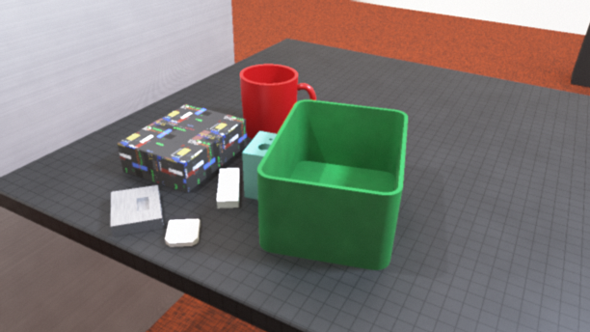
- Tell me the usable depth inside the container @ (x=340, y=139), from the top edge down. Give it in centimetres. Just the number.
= 9.6
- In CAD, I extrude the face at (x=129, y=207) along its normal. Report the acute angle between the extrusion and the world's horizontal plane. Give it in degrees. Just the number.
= 90
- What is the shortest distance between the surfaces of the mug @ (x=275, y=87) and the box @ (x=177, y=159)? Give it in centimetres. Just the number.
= 2.0
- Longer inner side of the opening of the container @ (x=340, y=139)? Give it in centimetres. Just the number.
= 19.9
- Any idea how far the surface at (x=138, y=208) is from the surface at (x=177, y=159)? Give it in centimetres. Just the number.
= 8.0
